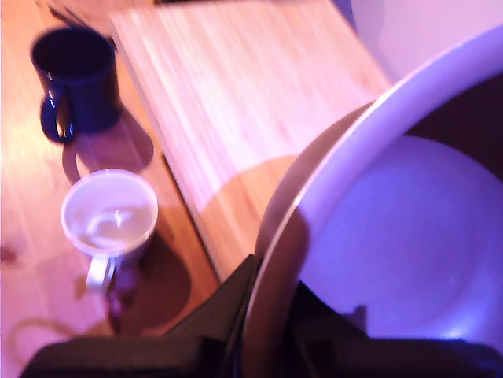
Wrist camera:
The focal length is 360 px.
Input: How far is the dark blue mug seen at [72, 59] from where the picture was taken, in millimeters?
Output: The dark blue mug seen at [72, 59] sits about 421 millimeters away.
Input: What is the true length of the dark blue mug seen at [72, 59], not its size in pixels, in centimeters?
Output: Approximately 11.8 centimeters.
